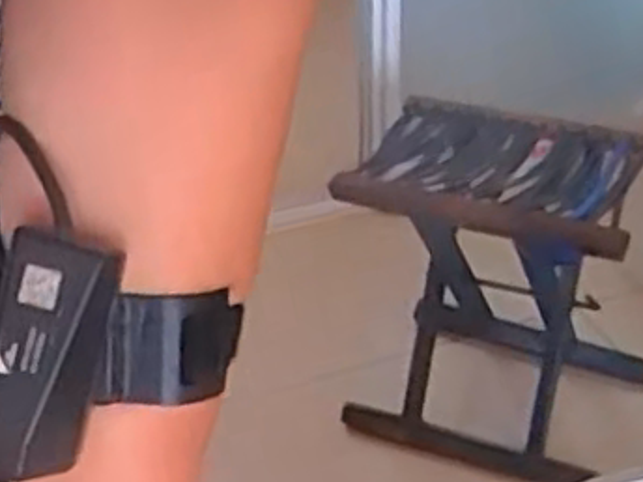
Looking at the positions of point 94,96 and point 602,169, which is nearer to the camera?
point 94,96

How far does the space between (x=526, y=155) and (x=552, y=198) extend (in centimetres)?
7.5

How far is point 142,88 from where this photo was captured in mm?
350

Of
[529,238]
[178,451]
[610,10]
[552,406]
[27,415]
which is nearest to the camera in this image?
[27,415]

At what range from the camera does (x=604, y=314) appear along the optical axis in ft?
4.812

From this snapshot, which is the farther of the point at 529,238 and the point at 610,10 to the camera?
the point at 610,10

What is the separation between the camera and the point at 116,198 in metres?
0.352

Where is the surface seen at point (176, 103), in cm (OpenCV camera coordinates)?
(-4.4, -4.2, 35.1)

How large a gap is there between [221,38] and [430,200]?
81.1 centimetres

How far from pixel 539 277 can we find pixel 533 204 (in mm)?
82

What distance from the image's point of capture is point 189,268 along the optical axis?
36.0cm

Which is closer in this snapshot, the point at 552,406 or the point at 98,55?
the point at 98,55

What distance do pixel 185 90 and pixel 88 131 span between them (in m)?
0.032

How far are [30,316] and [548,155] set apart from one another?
3.134 ft

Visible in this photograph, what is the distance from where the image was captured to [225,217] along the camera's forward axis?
14.16 inches

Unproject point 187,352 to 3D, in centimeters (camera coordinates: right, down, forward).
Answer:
(-4.3, 3.6, 36.8)

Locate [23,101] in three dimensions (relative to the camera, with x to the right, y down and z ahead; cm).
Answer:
(-9.2, -4.3, 35.3)

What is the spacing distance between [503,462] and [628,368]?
237mm

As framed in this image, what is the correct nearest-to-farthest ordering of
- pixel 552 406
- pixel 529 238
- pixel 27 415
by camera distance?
pixel 27 415 → pixel 529 238 → pixel 552 406

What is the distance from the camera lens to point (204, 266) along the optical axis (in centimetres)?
36.4

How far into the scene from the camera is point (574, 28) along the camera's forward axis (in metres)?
2.038

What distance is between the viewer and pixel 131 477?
37.6 cm

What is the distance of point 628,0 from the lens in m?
1.979
